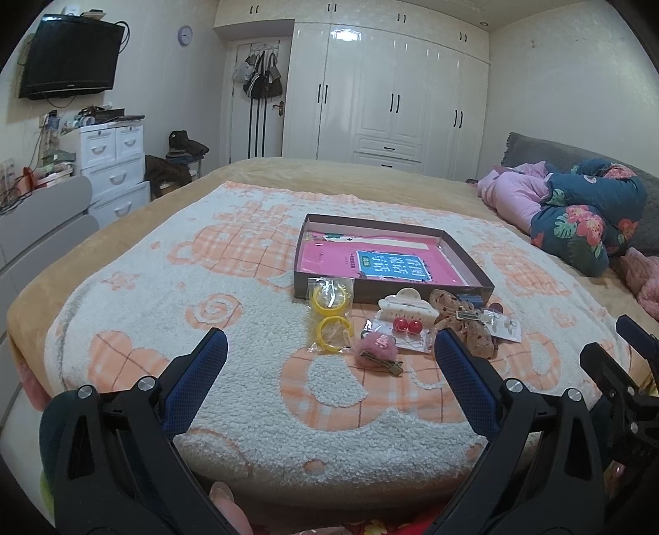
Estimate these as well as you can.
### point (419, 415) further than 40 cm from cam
no

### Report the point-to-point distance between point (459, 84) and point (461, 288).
about 311.9 cm

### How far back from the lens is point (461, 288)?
about 32.3 cm

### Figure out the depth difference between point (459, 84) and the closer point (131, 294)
about 189.7 cm

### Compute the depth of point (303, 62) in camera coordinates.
about 214.0 cm

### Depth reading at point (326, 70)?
about 219.0 cm

